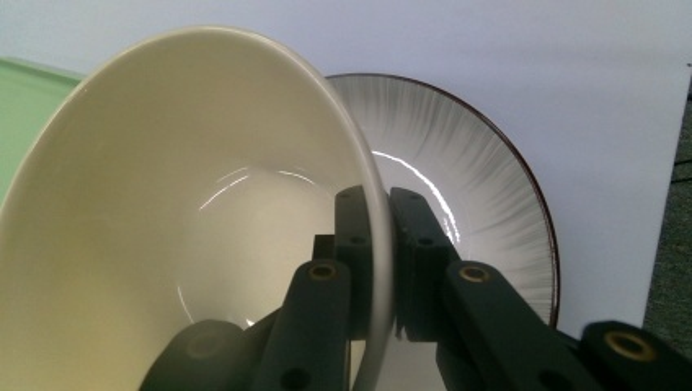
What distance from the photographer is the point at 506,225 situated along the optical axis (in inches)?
5.68

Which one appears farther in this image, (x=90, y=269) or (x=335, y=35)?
(x=335, y=35)

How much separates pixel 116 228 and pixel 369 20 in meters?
0.19

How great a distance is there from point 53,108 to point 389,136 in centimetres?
29.2

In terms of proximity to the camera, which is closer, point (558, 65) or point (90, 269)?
point (90, 269)

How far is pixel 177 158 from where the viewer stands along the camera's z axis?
15.2 cm

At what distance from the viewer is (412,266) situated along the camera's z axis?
7.4 cm

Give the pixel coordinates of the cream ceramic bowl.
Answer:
(186, 212)

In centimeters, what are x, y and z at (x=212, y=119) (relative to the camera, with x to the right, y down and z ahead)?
(-5.0, -2.9, 13.4)

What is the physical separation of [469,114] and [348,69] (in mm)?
92

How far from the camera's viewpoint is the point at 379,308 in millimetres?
70

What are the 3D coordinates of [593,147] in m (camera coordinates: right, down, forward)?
(0.115, -0.022, 0.163)

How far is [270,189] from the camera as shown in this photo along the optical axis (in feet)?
0.46

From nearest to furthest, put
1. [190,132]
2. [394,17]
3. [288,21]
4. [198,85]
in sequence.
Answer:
1. [198,85]
2. [190,132]
3. [394,17]
4. [288,21]

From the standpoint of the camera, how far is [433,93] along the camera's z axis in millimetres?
166

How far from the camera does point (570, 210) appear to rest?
0.16 m

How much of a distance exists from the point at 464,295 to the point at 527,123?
5.73 inches

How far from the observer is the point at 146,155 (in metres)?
0.15
